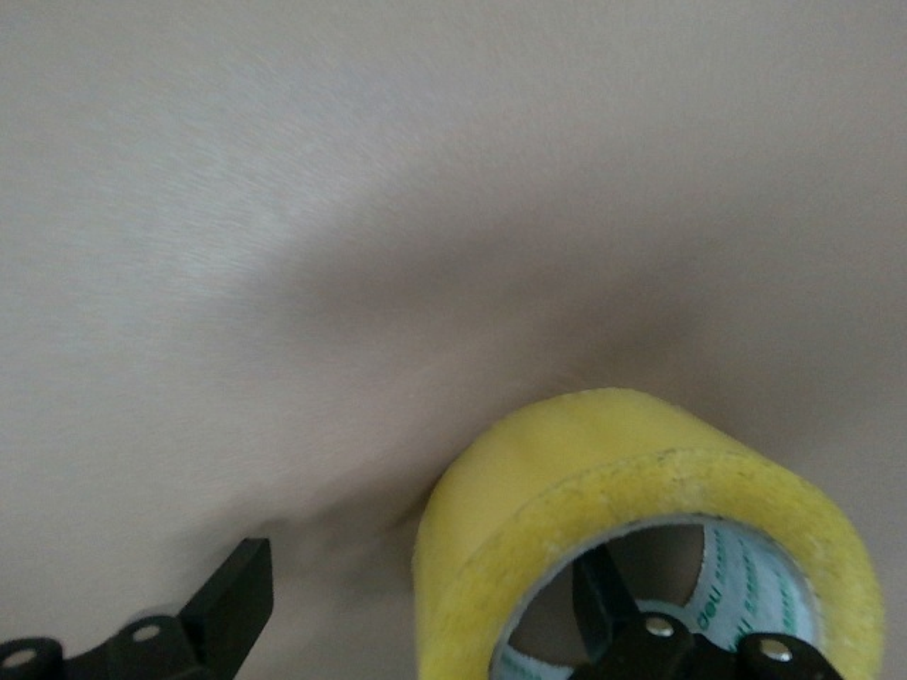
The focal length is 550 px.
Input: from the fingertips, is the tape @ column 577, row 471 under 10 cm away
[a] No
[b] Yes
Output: b
